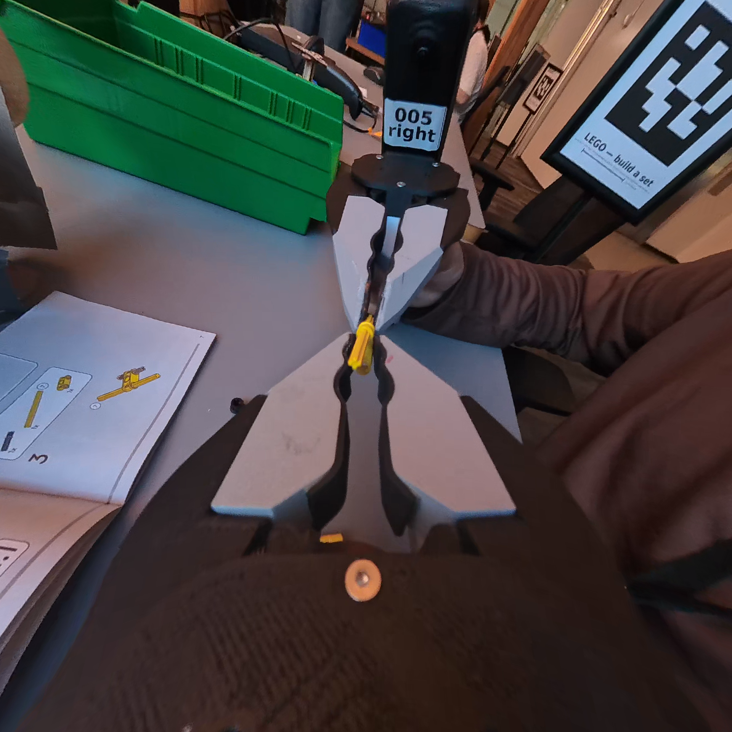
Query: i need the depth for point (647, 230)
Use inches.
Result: 160.7
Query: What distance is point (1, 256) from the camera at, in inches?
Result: 5.5
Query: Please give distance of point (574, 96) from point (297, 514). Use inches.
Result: 247.8
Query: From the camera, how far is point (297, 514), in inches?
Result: 2.6
